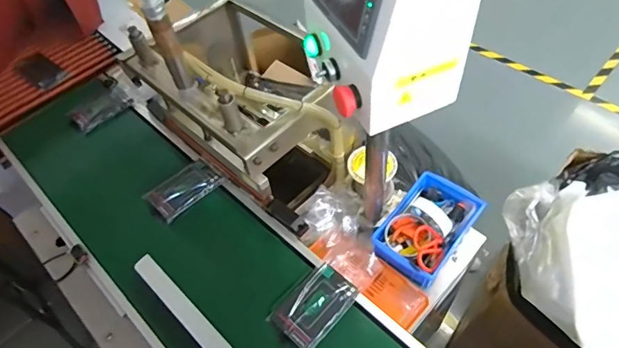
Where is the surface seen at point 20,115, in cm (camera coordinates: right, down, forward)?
(-69.4, -14.1, 103.2)

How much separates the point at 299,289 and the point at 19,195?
80.4cm

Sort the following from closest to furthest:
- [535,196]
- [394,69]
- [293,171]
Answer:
[394,69]
[535,196]
[293,171]

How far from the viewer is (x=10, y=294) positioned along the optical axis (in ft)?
4.556

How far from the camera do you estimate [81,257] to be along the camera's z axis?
30.73 inches

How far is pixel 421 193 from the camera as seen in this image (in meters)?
0.860

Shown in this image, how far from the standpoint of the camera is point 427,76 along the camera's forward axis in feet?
1.555

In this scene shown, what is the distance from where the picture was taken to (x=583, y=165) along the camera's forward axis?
1.065 m

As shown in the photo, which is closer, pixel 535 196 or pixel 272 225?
pixel 272 225

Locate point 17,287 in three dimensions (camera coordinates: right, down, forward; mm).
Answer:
(-928, 361, 1363)

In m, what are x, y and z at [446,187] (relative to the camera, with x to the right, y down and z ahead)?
(0.274, 0.027, 0.861)

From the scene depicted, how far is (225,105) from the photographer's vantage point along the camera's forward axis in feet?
2.126

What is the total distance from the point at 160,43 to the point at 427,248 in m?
0.571

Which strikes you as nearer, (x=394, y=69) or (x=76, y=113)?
(x=394, y=69)

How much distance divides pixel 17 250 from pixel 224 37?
0.864 m

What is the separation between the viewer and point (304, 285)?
2.356 ft

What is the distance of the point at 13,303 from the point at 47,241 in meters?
0.706

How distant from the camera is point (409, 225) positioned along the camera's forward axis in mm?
826

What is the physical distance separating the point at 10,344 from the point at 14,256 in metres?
0.299

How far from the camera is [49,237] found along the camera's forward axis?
901mm

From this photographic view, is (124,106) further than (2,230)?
No

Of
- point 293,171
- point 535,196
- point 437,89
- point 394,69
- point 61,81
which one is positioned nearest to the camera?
point 394,69

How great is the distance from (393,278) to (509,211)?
384 millimetres
